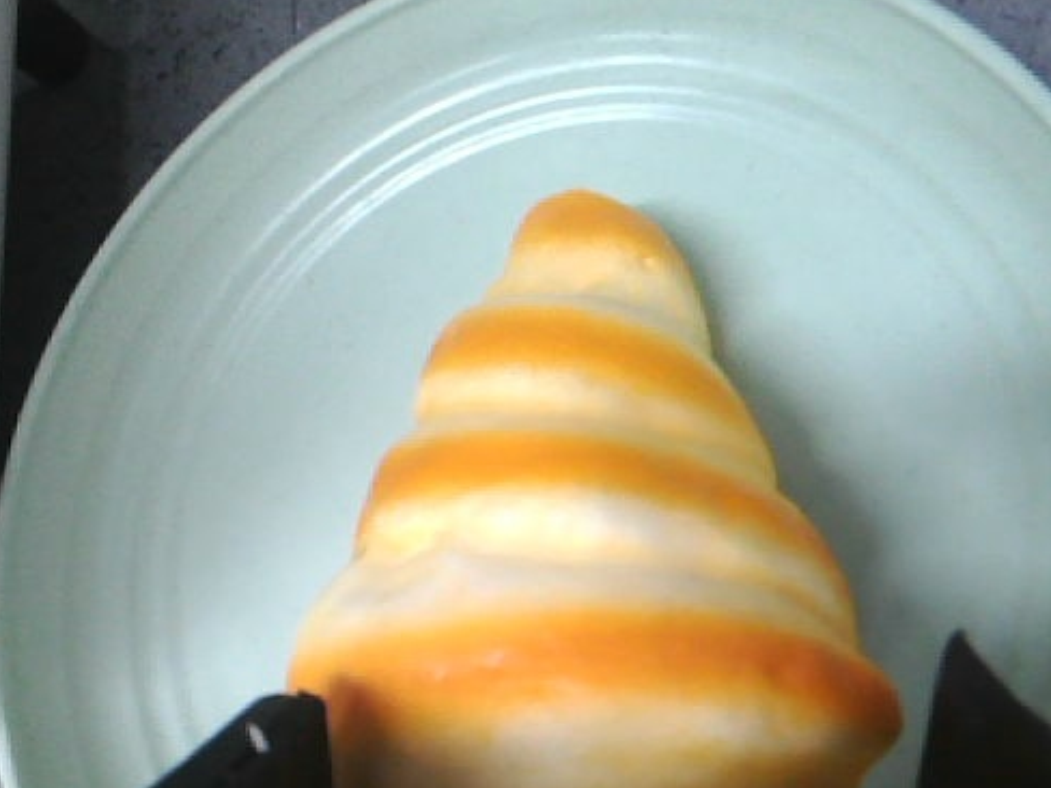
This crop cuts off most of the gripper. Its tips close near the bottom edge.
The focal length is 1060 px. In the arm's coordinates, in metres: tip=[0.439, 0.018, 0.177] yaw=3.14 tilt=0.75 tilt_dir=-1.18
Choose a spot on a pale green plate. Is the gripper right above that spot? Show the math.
Pale green plate: pixel (955, 332)
Going straight down, the gripper lands at: (627, 765)
Offset right in the image: about 0.039 m
Offset up in the image: about 0.066 m
Image right, in the arm's axes = (cos(yaw), sin(yaw)) = (cos(3.14), sin(3.14)) = (-1.000, 0.002)
Image up, in the arm's axes = (-sin(yaw), cos(yaw)) = (-0.002, -1.000)
Move = offset right * image right + offset up * image up = 0.039 * (-1.000, 0.002) + 0.066 * (-0.002, -1.000) = (-0.039, -0.066) m
Goal = tip + move = (0.439, 0.018) + (-0.039, -0.066) = (0.400, -0.048) m
Length of the move = sqrt((-0.039)^2 + (-0.066)^2) = 0.077 m
Lined up (within 0.02 m)? 0.077 >= 0.02, so no
